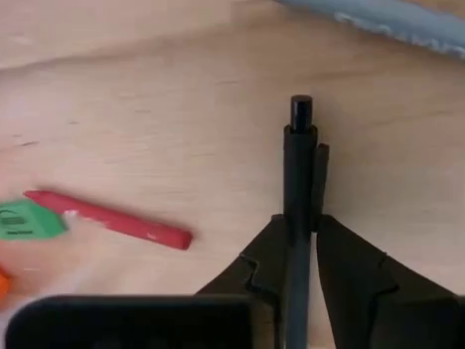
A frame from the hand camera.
Which way to the red crayon from the tool tip, left or right? Answer in a sentence.
To grasp the red crayon, the jaws have to slide left.

What's the planar correction from the current tool axis to the black pen in millimetres? A rough figure will do. Answer in a sentence.
You point straight at the black pen after moving 3 millimetres to the left and 19 millimetres up.

How far forward, along the gripper's axis, is the red crayon from the tips of the jaws in millimetres? A rough figure will do. Answer in a sentence.
The along-axis distance from the fingertips to the red crayon works out to 31 millimetres.

